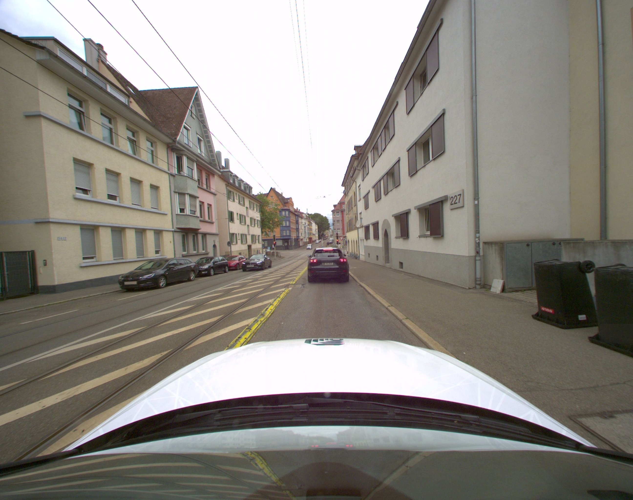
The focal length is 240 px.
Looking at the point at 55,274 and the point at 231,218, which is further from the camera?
the point at 231,218

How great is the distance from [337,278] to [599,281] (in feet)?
28.9

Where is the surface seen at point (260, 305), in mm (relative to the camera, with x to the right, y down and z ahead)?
(-1759, 1620, 6891)

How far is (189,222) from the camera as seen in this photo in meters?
20.6

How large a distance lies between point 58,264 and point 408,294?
49.2ft

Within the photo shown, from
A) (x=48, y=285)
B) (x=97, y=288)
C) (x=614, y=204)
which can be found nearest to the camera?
(x=614, y=204)

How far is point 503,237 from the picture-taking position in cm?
707

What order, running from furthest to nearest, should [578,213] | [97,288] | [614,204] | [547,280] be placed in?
[97,288] → [578,213] → [614,204] → [547,280]

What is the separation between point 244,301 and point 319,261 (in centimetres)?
398

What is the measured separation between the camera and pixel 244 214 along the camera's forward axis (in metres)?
37.4

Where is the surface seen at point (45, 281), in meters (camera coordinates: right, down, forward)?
(-12.26, 1.44, 10.54)

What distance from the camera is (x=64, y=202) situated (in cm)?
1110

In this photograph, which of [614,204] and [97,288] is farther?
[97,288]

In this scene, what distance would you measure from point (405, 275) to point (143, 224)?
16998mm

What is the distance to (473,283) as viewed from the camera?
7.10 metres

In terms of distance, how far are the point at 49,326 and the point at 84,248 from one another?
8.70 metres

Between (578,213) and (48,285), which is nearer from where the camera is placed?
(578,213)

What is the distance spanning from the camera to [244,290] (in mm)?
9807

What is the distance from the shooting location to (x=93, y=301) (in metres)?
9.20

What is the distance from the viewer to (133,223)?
49.7 ft

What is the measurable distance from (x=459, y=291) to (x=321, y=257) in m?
5.59

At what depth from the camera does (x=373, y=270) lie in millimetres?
15745

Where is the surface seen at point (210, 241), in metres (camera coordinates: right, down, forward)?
(-11.93, -0.71, 25.56)
